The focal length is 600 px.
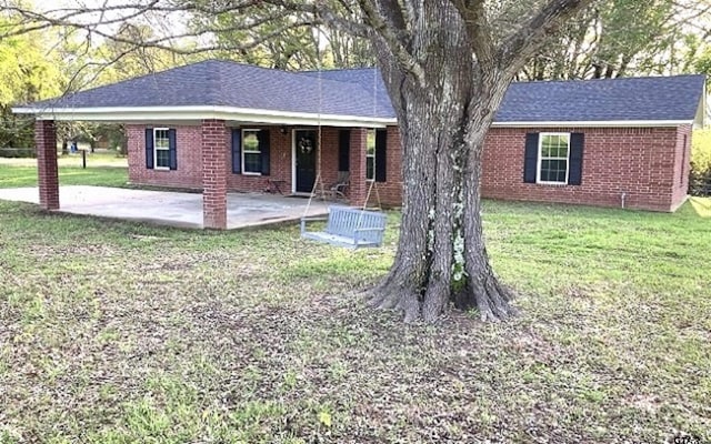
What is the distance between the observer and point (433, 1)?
5715mm

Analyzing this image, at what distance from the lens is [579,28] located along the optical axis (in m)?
17.3

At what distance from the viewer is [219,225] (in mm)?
11102

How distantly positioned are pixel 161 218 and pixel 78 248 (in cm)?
322

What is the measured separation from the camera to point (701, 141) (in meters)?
20.1

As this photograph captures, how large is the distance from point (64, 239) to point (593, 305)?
8.35 metres

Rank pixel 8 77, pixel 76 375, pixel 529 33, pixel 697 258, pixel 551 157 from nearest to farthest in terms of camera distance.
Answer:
pixel 76 375
pixel 529 33
pixel 697 258
pixel 551 157
pixel 8 77

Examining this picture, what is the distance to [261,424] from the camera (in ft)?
12.4

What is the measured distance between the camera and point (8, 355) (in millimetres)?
4867

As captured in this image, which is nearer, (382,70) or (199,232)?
(382,70)

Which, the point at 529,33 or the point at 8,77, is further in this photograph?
the point at 8,77

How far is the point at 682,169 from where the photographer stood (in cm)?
1741

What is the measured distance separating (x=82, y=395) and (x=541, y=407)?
10.3ft

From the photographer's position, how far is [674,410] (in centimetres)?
407

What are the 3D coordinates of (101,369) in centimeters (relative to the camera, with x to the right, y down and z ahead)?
(-196, 114, 464)

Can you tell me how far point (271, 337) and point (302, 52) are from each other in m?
22.2

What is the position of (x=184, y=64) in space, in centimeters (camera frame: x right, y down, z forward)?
(-362, -334, 1277)

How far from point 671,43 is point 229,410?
882 inches

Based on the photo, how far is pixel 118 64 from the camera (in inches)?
337

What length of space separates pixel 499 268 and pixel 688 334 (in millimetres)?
2858

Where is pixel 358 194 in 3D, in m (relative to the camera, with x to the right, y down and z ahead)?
(0.07, -0.69, 15.20)

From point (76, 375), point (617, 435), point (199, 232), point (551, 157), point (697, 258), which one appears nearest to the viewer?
point (617, 435)

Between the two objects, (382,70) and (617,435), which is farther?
(382,70)
